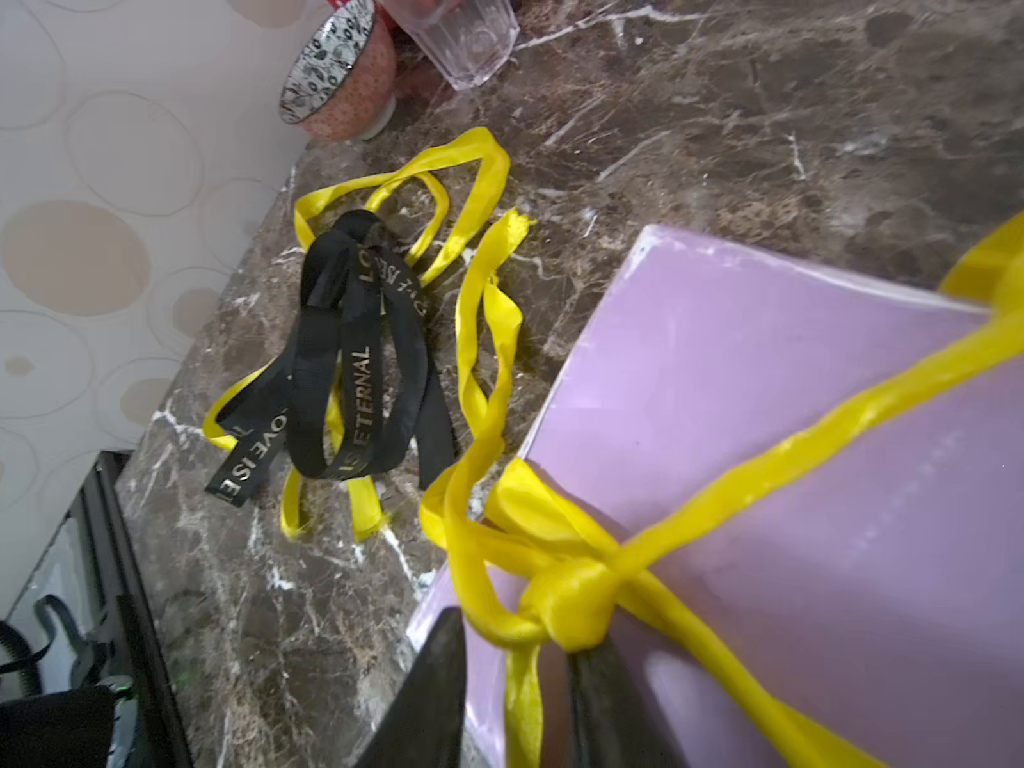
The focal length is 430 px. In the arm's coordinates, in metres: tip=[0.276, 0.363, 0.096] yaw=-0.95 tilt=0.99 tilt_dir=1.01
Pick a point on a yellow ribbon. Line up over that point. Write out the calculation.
Yellow ribbon: pixel (566, 600)
Where the gripper would land: (516, 626)
Gap right in the image ~ 0.018 m
Gap up in the image ~ 0.005 m
Image right, in the arm's axes = (cos(yaw), sin(yaw)) = (cos(-0.95), sin(-0.95)) = (0.582, -0.813)
Image up, in the arm's axes = (-sin(yaw), cos(yaw)) = (0.813, 0.582)
Move = gap right * image right + gap up * image up = 0.018 * (0.582, -0.813) + 0.005 * (0.813, 0.582) = (0.015, -0.012) m
Target = tip + move = (0.276, 0.363) + (0.015, -0.012) = (0.291, 0.351) m
Distance to move = sqrt(0.015**2 + (-0.012)**2) = 0.019 m
Lined up before the move (within 0.02 m)? 0.019 < 0.02, so yes
